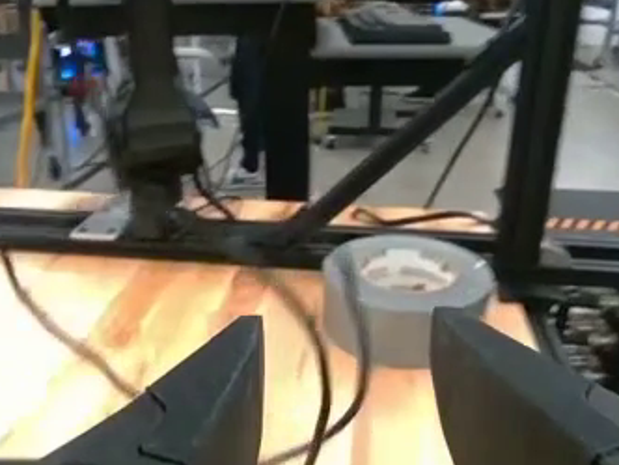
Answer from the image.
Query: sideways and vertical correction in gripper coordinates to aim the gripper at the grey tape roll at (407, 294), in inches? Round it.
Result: In the gripper frame, pointing the fingers straight at the grey tape roll at (407, 294) calls for a shift of 3 inches right and 6 inches down.
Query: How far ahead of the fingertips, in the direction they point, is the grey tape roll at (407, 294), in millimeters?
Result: Projected onto the approach axis, the distance from the fingertips to the grey tape roll at (407, 294) comes to 322 millimeters.
